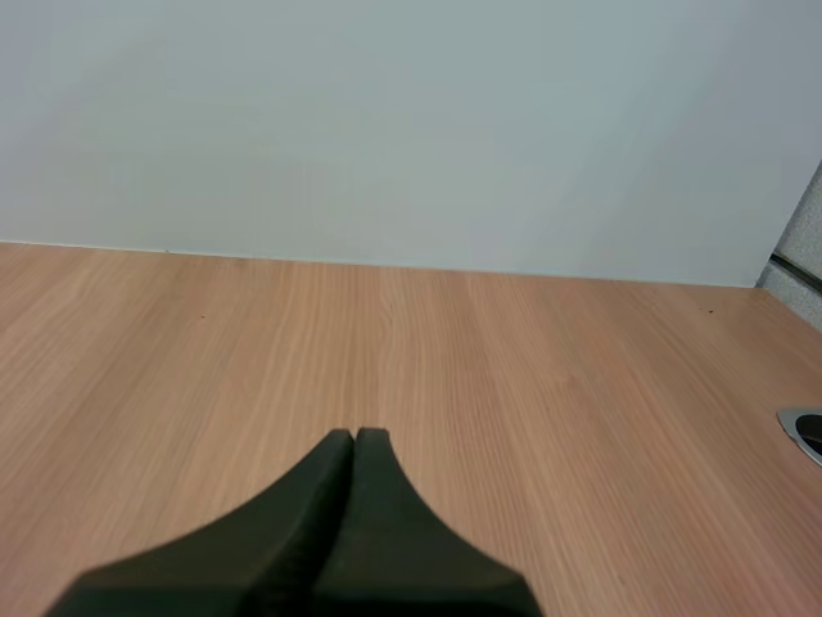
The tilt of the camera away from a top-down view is 58 deg.
